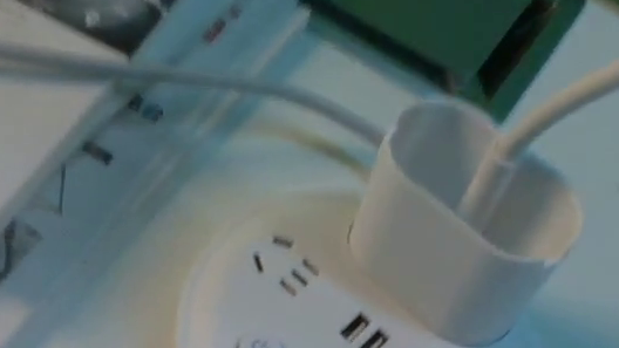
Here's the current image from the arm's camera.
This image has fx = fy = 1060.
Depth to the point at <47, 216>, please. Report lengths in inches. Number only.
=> 16.0
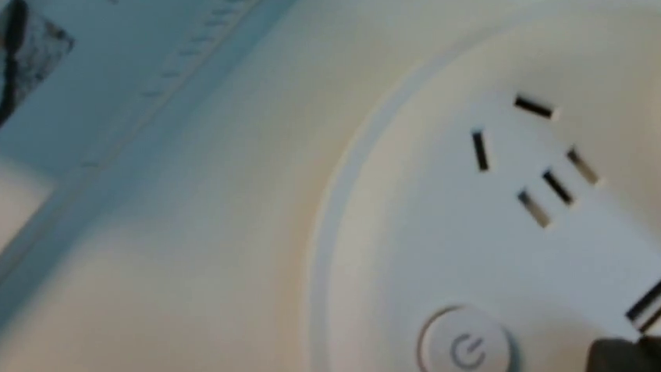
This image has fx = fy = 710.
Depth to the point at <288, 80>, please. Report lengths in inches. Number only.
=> 6.1
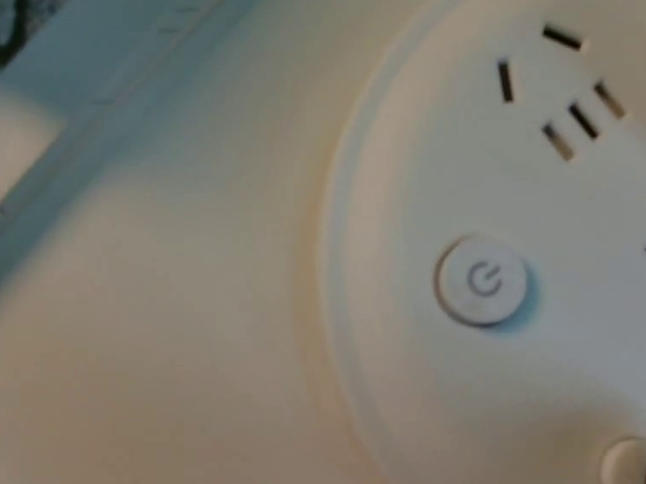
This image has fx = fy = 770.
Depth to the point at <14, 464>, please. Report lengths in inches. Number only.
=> 5.9
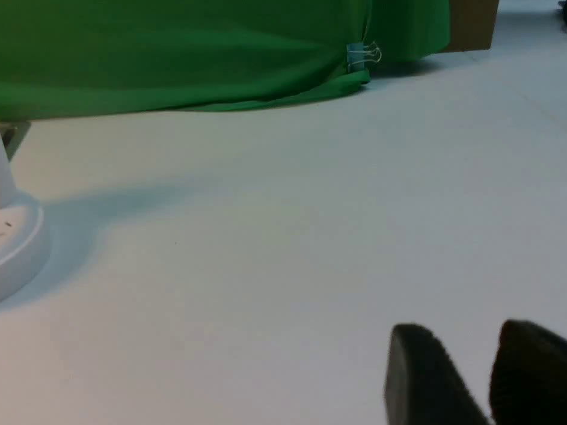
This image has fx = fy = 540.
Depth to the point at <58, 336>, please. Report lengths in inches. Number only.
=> 13.0
